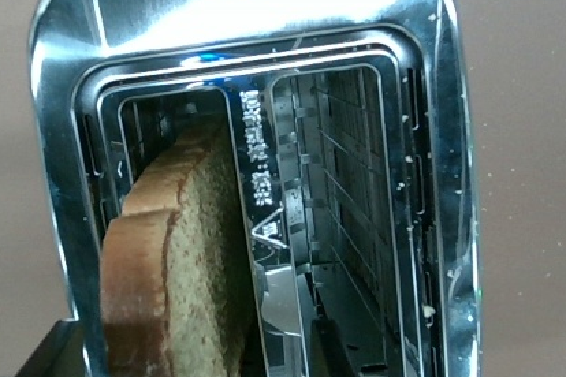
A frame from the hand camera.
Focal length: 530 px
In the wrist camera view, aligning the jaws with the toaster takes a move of 0.03 m right and 0.10 m up.
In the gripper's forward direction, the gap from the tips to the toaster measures 0.02 m.
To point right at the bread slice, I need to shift 0.01 m left and 0.01 m up.
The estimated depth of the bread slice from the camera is 0.16 m.
